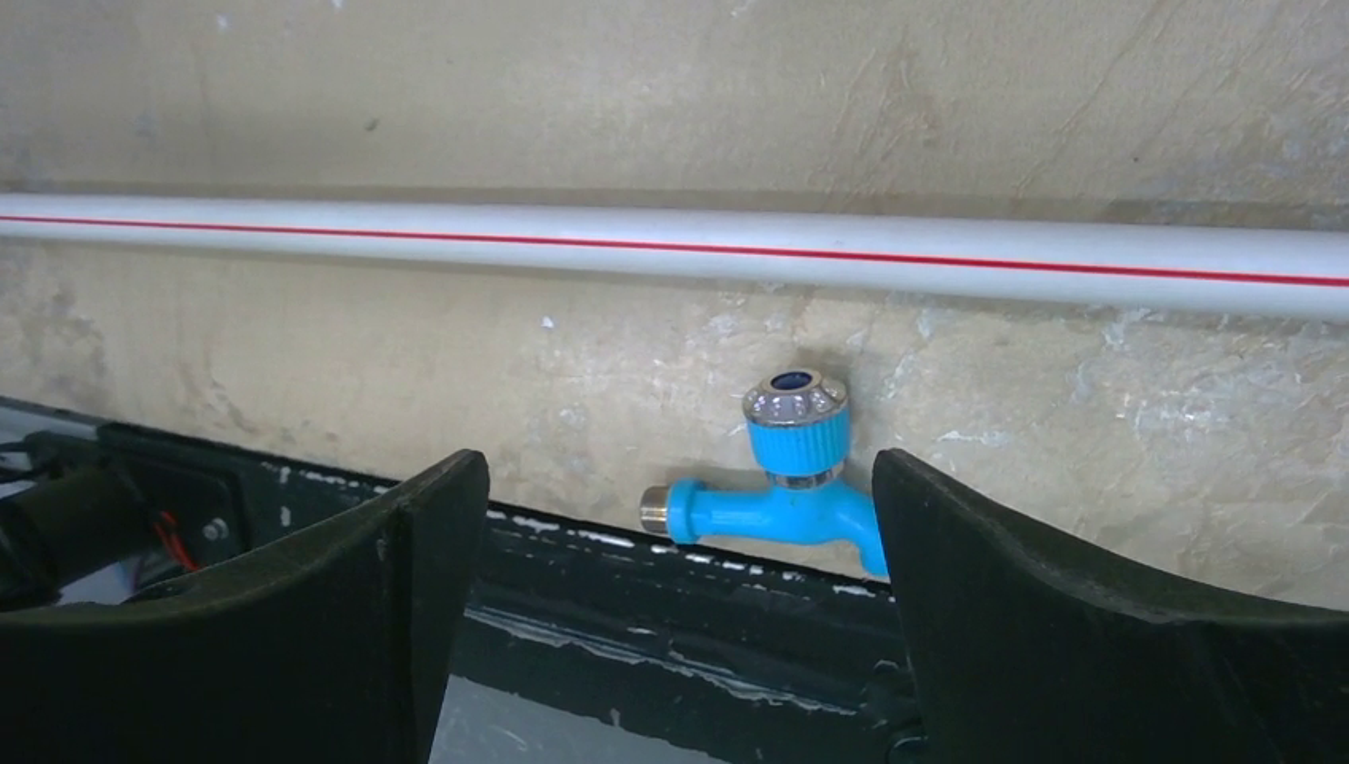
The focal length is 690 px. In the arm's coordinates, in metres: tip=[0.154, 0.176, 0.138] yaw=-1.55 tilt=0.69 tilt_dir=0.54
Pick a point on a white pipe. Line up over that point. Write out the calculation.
White pipe: pixel (1154, 266)
Spot straight below the gripper: (812, 334)
Error right in the picture ≈ 0.105 m
Error up in the picture ≈ 0.034 m
Picture right, in the arm's axes = (cos(yaw), sin(yaw)) = (cos(-1.55), sin(-1.55)) = (0.021, -1.000)
Picture up, in the arm's axes = (-sin(yaw), cos(yaw)) = (1.000, 0.021)
Move = error right × picture right + error up × picture up = 0.105 × (0.021, -1.000) + 0.034 × (1.000, 0.021) = (0.036, -0.104) m
Goal = tip + move = (0.154, 0.176) + (0.036, -0.104) = (0.190, 0.072) m
Length of the move = √(0.036² + (-0.104)²) = 0.110 m
Lined up before moving (within 0.02 m)? 0.110 ≥ 0.02, so no
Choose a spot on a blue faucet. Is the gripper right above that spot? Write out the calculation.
Blue faucet: pixel (807, 510)
Spot straight below the gripper: (812, 334)
Error right in the picture ≈ 0.007 m
Error up in the picture ≈ -0.062 m
Picture right, in the arm's axes = (cos(yaw), sin(yaw)) = (cos(-1.55), sin(-1.55)) = (0.021, -1.000)
Picture up, in the arm's axes = (-sin(yaw), cos(yaw)) = (1.000, 0.021)
Move = error right × picture right + error up × picture up = 0.007 × (0.021, -1.000) + (-0.062) × (1.000, 0.021) = (-0.062, -0.008) m
Goal = tip + move = (0.154, 0.176) + (-0.062, -0.008) = (0.092, 0.168) m
Length of the move = √((-0.062)² + (-0.008)²) = 0.063 m
Lined up (within 0.02 m)? 0.063 ≥ 0.02, so no
